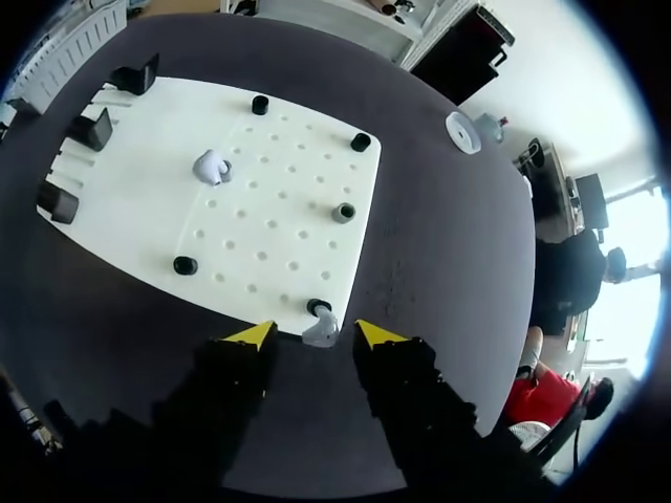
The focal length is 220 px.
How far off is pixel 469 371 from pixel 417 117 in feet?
0.954

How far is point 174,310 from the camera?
11.0cm

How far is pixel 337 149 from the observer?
0.154 m

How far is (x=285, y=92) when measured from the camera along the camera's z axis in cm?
15.8

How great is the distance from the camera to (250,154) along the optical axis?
134 millimetres

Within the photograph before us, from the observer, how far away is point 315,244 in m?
0.138

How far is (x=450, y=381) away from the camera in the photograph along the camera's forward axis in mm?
165

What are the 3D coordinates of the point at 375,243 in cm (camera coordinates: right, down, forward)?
(3.9, -0.1, 15.8)

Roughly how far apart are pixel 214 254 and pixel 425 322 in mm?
166

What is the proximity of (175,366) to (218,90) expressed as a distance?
0.205 m

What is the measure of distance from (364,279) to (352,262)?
1.7cm

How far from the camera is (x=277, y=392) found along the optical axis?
12.1 centimetres

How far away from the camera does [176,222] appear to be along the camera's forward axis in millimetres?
114

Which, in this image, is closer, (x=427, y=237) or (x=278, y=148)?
(x=278, y=148)

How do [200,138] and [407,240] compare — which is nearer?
[200,138]

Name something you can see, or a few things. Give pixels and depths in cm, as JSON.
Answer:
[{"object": "earbud", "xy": [320, 330], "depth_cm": 9.8}, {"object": "black peg", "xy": [318, 307], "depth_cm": 12.0}]

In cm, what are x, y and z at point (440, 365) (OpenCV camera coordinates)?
(11.1, 11.3, 16.3)

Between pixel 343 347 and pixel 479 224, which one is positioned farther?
pixel 479 224
